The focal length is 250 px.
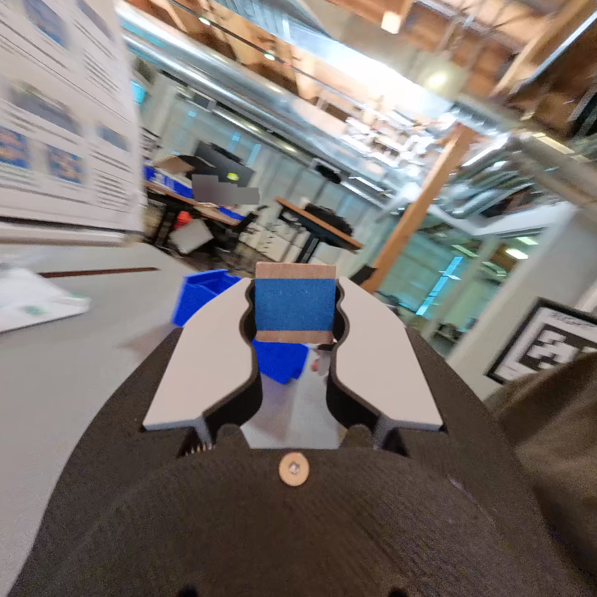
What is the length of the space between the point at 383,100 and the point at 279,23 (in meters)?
2.068

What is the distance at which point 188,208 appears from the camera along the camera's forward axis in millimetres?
2857

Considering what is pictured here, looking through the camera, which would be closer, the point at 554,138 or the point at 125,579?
the point at 125,579

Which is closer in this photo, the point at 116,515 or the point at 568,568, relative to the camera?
the point at 116,515

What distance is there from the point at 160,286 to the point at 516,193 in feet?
15.173

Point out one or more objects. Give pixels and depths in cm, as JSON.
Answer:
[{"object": "blue bin", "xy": [200, 293], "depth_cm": 48.0}, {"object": "wooden cube", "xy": [293, 303], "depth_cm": 12.2}]

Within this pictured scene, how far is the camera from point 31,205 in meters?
0.259

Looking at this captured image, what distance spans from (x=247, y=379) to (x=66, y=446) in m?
0.279

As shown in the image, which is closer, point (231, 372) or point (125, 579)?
point (125, 579)

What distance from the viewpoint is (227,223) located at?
11.430 ft

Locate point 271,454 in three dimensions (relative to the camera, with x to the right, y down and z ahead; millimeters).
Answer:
(-6, 32, 52)

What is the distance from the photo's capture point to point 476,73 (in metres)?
2.568

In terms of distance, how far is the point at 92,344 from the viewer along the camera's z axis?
0.355 meters

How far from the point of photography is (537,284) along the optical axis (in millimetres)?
2628

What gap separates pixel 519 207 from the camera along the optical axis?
3250 millimetres

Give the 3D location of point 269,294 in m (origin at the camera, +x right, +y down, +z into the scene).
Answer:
(-0.014, -0.002, 0.121)

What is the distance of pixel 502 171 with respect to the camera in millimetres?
2367

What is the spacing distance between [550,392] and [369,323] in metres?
0.426
